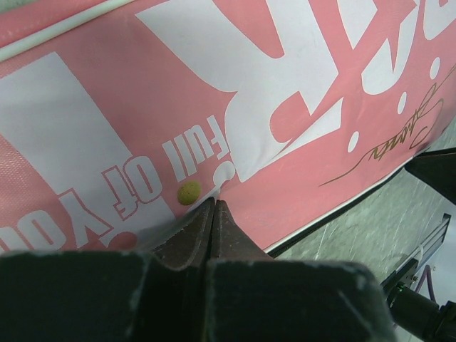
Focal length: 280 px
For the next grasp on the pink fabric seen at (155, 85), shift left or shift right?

left

